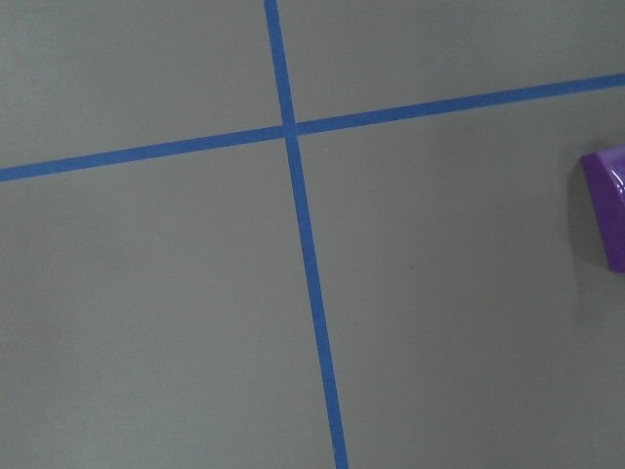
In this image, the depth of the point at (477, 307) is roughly 0.360 meters.
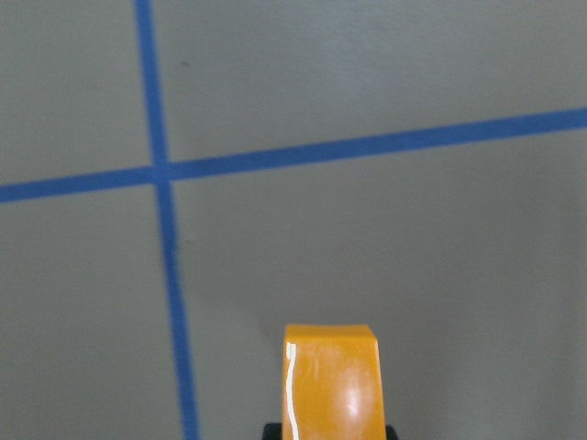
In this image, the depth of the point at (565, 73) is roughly 0.208 meters.
